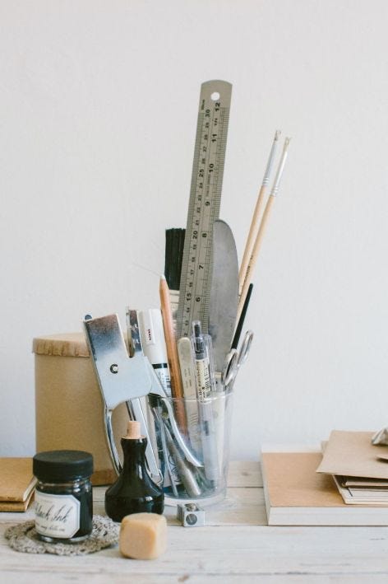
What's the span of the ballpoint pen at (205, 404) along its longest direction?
132 millimetres.
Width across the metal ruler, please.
25 millimetres.
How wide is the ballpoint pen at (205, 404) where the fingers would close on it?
9 millimetres.
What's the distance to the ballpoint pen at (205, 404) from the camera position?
828 millimetres.
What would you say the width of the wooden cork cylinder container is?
75 millimetres.
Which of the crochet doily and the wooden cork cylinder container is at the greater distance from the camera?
The wooden cork cylinder container.
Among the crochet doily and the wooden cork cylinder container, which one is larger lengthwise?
The wooden cork cylinder container.
